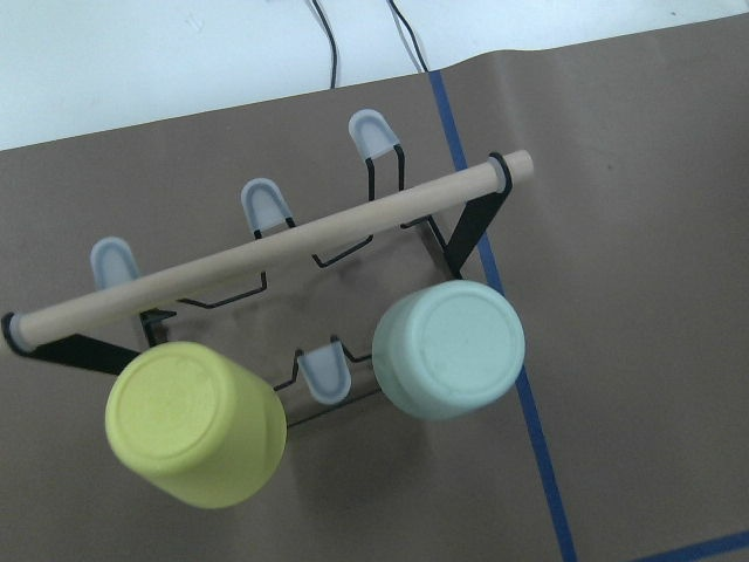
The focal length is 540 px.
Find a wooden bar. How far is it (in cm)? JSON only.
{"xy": [268, 251], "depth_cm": 23.8}
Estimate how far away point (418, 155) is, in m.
0.445
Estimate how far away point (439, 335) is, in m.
0.252
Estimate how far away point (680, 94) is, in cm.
46.1
